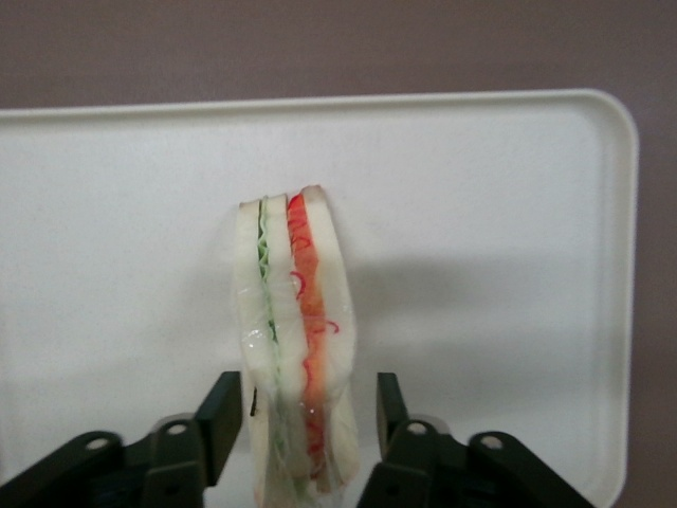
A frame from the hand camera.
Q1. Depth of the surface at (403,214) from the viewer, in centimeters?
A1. 23.3 cm.

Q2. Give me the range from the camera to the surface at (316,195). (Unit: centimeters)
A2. 21.8 cm.

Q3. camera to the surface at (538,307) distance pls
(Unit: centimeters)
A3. 24.6 cm.

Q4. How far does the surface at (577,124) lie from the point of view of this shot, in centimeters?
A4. 23.5 cm.

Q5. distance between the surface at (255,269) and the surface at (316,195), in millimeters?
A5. 57 mm.

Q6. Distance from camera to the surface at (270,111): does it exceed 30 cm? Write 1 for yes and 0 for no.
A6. 0

